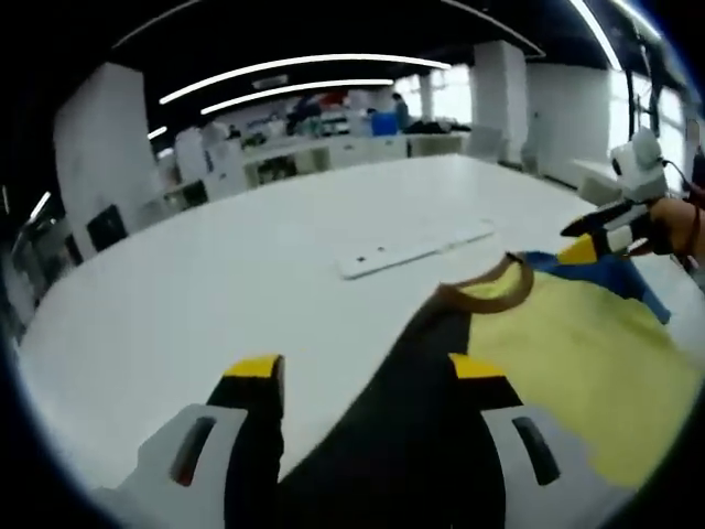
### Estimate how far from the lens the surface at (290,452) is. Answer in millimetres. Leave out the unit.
114

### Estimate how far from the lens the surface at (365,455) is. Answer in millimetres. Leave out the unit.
108

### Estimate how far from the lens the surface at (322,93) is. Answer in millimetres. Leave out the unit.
4715

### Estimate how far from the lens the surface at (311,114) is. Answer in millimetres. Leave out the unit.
4874

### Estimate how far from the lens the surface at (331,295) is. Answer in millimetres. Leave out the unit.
248

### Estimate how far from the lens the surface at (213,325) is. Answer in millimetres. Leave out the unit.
218

